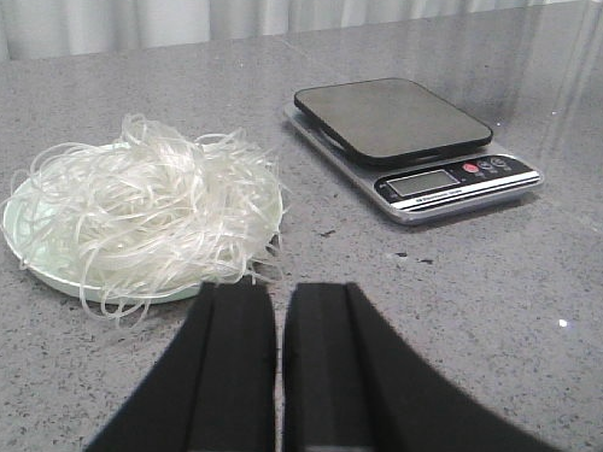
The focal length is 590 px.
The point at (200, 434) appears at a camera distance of 7.6 cm.
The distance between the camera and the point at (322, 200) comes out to 45.7 cm.
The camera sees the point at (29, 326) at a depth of 33.0 cm.
